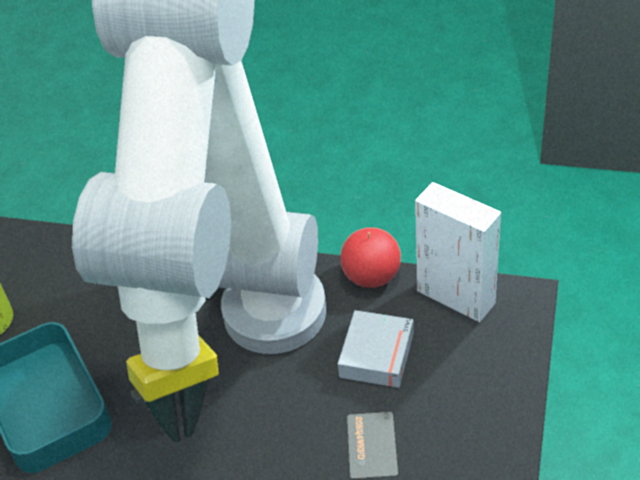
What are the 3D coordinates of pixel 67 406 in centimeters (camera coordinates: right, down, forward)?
(-31.1, 20.5, 127.8)

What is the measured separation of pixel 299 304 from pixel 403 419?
20.1 cm

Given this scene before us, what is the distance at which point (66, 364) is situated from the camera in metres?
1.324

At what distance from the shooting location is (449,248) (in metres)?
1.261

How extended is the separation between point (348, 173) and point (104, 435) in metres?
1.362

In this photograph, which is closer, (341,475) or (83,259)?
(83,259)

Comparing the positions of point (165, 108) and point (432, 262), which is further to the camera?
point (432, 262)

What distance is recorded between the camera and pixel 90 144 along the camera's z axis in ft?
8.729

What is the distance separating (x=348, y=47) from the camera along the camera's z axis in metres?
2.858

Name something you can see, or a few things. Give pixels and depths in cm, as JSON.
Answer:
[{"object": "tray", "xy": [47, 399], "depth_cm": 128.8}]

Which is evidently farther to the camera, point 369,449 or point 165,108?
point 369,449

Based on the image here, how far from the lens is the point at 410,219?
2379 mm

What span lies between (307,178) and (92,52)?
848 mm

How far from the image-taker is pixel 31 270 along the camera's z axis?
1449 millimetres

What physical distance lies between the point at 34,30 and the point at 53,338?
192.1 centimetres

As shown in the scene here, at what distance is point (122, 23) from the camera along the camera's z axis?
870mm

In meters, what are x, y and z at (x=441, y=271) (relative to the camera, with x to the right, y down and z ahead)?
(0.153, 0.040, 1.301)

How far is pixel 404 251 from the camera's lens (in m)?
2.311
